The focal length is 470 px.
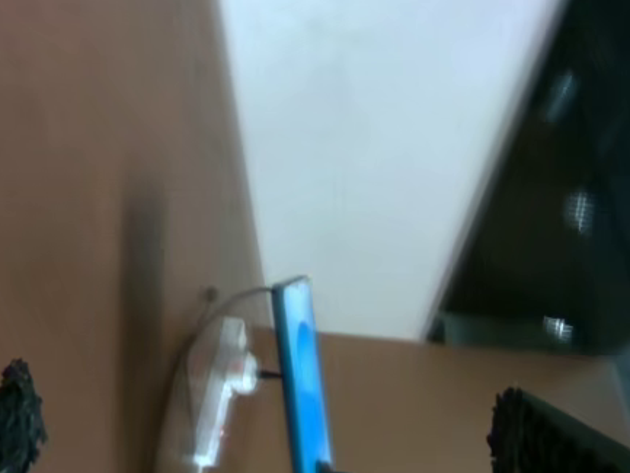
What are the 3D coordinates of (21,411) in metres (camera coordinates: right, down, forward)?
(-0.057, 0.034, 0.086)

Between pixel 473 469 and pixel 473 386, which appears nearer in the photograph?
pixel 473 469

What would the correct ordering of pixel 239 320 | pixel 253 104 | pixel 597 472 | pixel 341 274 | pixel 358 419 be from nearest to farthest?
pixel 597 472, pixel 253 104, pixel 239 320, pixel 341 274, pixel 358 419

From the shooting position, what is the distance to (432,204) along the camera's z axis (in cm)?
78.6

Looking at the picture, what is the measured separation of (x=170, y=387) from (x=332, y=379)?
0.634 meters

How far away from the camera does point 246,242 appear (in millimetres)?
804

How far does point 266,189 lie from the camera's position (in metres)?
0.774

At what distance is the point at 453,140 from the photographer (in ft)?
2.228

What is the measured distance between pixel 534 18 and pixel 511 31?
2.5 centimetres

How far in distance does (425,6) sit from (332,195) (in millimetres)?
320

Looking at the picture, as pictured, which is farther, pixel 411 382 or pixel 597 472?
pixel 411 382

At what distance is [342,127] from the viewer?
0.668 metres

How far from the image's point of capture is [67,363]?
29.5cm

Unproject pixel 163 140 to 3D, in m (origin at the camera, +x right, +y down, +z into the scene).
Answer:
(-0.135, -0.086, 0.411)

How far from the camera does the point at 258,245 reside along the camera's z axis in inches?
35.33

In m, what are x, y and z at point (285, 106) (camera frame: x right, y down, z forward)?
(-0.041, -0.176, 0.644)

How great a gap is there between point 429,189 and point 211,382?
437 mm

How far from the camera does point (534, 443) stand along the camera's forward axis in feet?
0.285

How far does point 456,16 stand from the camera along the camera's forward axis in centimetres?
54.1

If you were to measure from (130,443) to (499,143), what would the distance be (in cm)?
59.5

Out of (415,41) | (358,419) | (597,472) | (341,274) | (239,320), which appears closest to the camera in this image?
(597,472)

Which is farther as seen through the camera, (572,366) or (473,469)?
(572,366)

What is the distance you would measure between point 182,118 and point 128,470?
333 millimetres
